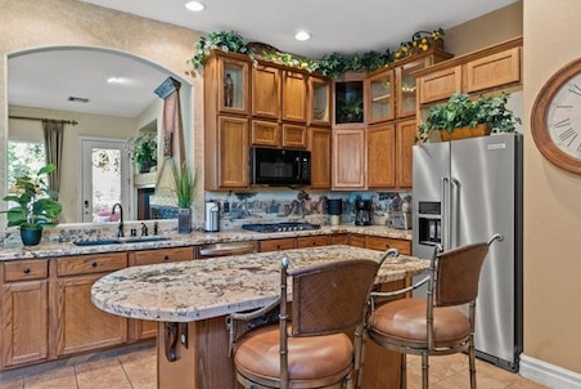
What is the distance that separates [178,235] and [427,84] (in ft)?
9.42

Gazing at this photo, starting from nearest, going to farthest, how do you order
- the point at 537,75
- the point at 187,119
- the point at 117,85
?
the point at 537,75, the point at 187,119, the point at 117,85

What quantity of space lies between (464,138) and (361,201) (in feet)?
6.58

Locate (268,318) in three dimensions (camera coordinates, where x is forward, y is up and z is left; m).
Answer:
(1.71, -0.56, 0.10)

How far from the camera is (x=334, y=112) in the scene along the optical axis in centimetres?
473

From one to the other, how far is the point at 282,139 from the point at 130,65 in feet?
6.27

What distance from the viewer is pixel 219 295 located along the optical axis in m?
1.49

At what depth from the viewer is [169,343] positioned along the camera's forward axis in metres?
1.77

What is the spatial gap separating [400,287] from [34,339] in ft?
8.61

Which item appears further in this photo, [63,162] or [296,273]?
[63,162]

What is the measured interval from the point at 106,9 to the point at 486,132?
3.54 m

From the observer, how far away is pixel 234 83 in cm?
410

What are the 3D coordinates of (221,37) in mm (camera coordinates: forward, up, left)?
(3983, 1622, 712)

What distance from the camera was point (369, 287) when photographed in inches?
54.4

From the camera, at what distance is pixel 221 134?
13.0 ft

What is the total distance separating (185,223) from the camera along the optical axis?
3.89m

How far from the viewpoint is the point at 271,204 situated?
4.68 m

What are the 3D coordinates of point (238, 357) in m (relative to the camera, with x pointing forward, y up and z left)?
(1.44, -0.62, 0.20)

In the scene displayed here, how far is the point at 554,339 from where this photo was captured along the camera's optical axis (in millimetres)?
2571

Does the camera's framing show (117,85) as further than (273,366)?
Yes

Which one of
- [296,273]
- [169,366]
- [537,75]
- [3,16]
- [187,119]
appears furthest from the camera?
[187,119]

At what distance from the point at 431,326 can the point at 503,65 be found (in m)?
2.51
